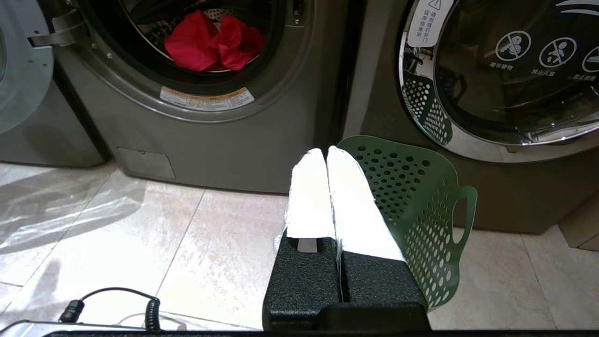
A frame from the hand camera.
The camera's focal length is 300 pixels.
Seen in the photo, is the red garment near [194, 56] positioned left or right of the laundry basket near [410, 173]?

left

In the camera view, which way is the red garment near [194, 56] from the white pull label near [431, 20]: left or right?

left

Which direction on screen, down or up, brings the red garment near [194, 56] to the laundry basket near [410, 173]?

down

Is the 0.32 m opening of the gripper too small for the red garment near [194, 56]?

no

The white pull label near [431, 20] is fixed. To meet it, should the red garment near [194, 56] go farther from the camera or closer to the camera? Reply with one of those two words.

closer

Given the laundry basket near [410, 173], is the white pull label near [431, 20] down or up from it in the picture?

up

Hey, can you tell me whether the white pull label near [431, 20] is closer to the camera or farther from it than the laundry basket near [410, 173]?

closer

